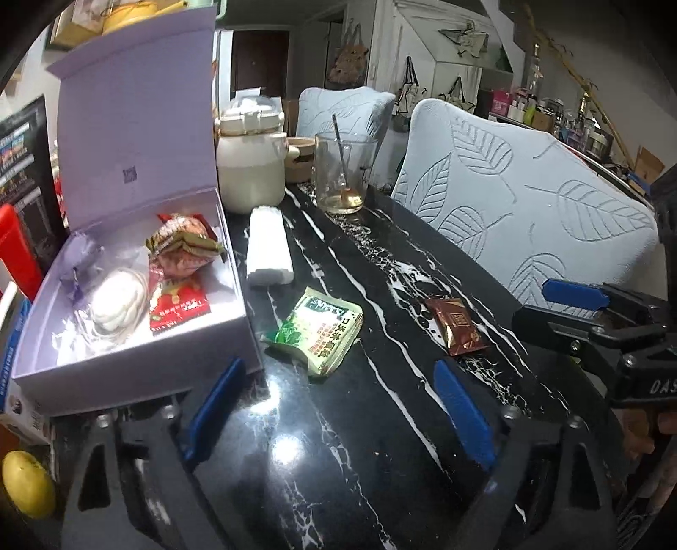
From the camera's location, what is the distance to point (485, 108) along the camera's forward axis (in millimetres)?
1752

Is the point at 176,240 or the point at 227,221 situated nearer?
the point at 176,240

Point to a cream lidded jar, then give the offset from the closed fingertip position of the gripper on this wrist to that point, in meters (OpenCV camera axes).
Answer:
[250,169], offset (-0.106, -0.177, 0.151)

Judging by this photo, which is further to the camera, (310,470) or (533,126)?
(533,126)

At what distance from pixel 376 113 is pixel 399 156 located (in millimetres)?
1687

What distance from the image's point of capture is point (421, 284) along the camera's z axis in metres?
0.260

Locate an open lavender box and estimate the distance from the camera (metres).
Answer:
(140, 377), 0.123 metres

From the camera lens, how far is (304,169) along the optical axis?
42.3 cm

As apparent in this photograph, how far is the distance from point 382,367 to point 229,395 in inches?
4.76

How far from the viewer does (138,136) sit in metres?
0.192

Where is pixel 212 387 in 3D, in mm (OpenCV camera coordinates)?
(-48, 39, 86)

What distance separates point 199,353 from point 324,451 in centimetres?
9.6

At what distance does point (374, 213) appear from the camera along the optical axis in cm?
37.4

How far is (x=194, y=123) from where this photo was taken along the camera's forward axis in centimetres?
22.1

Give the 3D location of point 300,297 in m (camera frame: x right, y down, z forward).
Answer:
(-0.033, 0.010, 0.231)

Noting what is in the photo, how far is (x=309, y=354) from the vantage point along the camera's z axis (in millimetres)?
175

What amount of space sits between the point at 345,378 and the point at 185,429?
12.7 cm

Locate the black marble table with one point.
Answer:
(381, 423)

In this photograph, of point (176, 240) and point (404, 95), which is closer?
point (176, 240)

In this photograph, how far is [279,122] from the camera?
0.276m

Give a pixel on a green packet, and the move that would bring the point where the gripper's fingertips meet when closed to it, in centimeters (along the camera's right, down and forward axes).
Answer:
[317,330], offset (-1.4, -0.1, 6.5)

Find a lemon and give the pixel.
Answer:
[28,485]

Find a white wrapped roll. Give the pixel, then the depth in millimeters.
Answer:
[271,246], 252 millimeters
